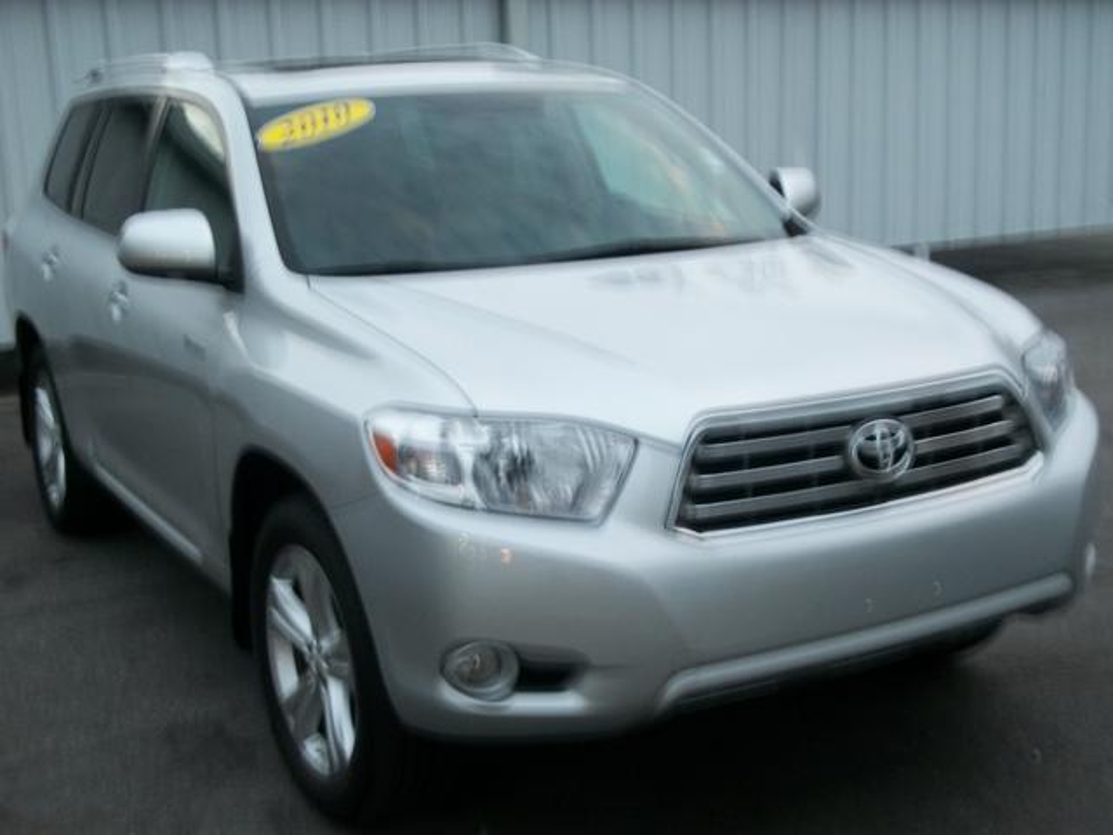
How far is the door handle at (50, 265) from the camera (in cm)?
545.3
